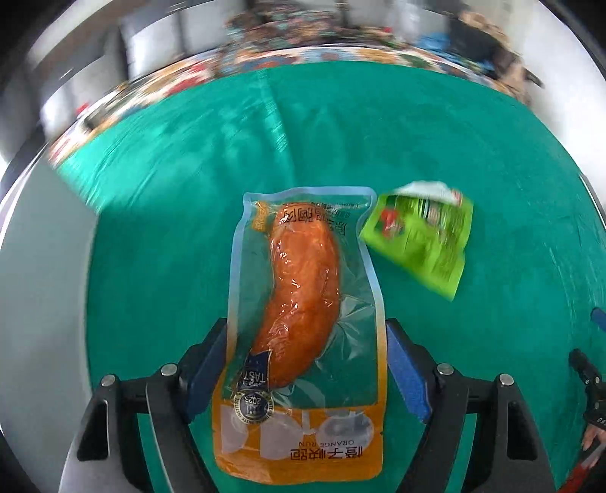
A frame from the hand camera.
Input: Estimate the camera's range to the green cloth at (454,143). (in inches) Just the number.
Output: 7.6
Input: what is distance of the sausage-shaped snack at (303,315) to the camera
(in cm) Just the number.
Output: 10.0
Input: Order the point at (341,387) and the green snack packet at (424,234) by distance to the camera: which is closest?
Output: point at (341,387)
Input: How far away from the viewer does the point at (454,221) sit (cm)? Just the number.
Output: 13.8
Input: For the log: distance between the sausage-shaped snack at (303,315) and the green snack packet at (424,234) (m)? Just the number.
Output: 0.094
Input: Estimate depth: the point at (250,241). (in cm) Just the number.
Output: 13.2
